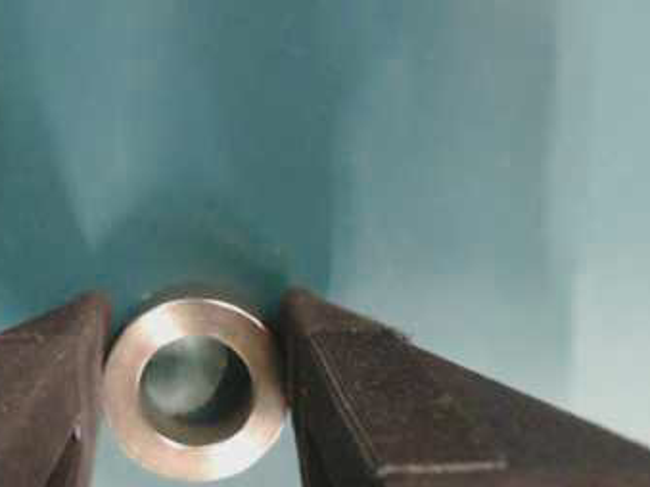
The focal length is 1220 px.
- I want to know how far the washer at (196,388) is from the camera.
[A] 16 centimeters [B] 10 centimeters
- [A]
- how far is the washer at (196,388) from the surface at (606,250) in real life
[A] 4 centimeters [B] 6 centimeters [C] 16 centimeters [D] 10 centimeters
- [B]
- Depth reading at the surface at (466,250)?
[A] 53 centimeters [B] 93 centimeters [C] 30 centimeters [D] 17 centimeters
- [D]
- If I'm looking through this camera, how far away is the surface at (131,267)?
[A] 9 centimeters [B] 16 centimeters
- [B]
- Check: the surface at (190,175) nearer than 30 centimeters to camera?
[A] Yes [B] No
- [A]
